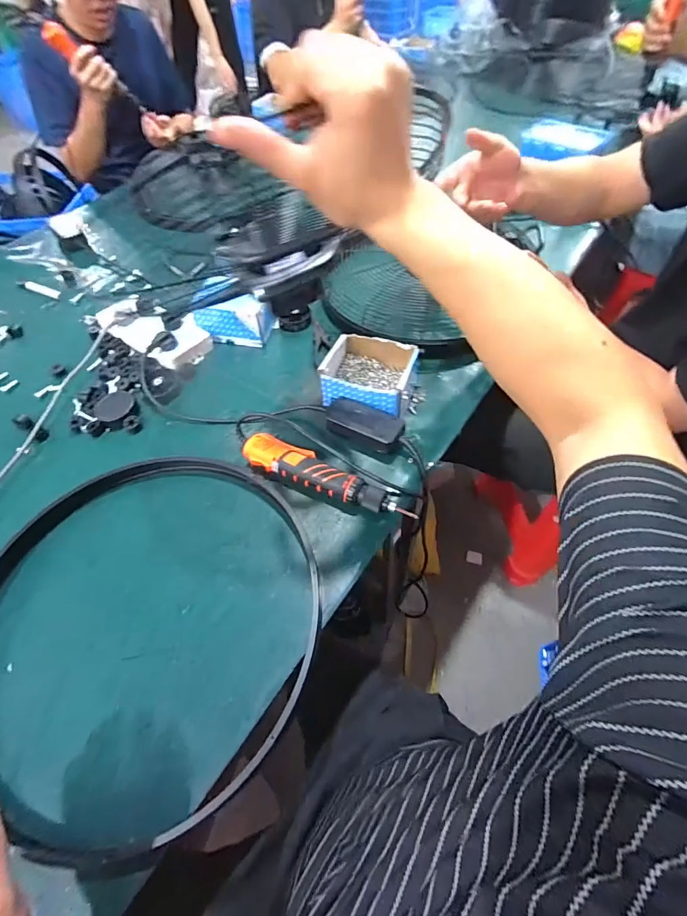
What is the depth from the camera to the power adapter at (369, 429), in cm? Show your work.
Edge pixels: (324, 408), (402, 435)
Actual size across the line of sight ≈ 12.6 cm
Size in the image = √((402 - 324)² + (435 - 408)²) = 83 px
Focal length ≈ 410 px
Distance from the camera = focal length · actual size / size in the image = 410 · 12.6 / 83 = 62.2 cm
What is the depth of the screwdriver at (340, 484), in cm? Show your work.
Edge pixels: (245, 440), (415, 519)
Actual size across the line of sight ≈ 26.9 cm
Size in the image = √((415 - 245)² + (519 - 440)²) = 187 px
Distance from the camera = focal length · actual size / size in the image = 410 · 26.9 / 187 = 59.0 cm
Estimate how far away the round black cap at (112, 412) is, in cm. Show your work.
Edge pixels: (99, 423), (131, 393)
Actual size across the line of sight ≈ 7.6 cm
Size in the image = √((131 - 99)² + (423 - 393)²) = 44 px
Distance from the camera = focal length · actual size / size in the image = 410 · 7.6 / 44 = 70.8 cm
